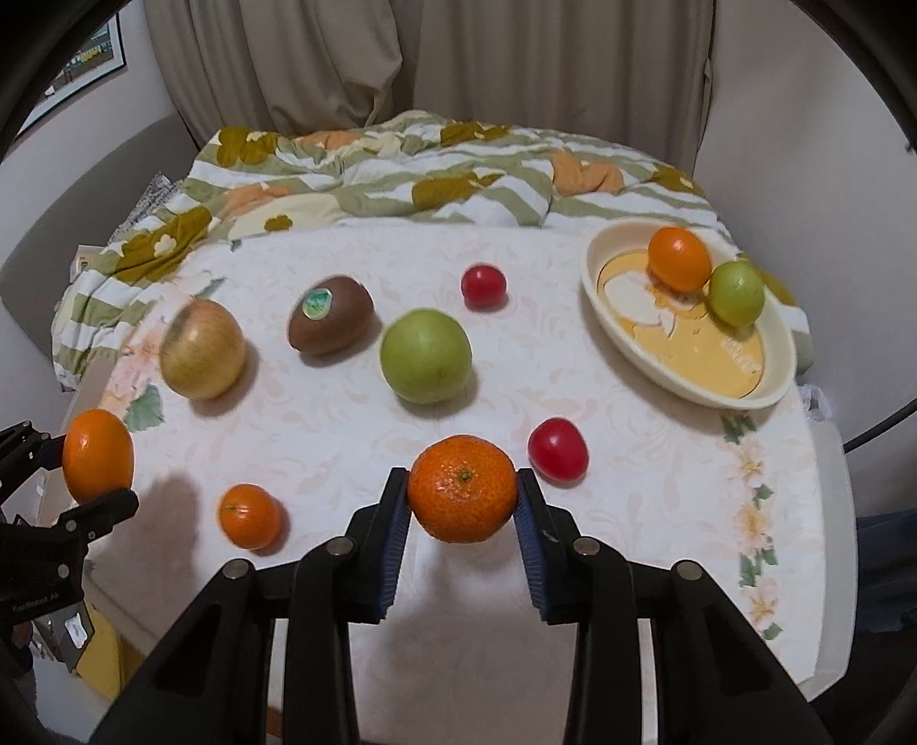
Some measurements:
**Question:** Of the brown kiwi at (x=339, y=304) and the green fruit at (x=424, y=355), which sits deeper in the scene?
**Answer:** Farther: the brown kiwi

